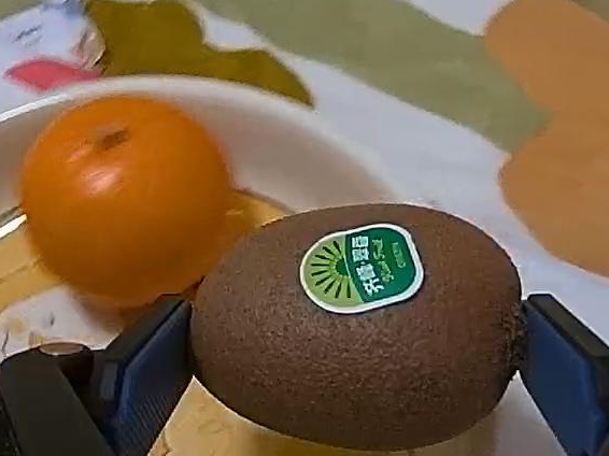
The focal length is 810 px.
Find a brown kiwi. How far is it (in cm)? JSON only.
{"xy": [388, 378], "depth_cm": 11.5}
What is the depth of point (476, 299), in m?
0.122
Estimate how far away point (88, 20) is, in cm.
59.2
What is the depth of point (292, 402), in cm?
11.8
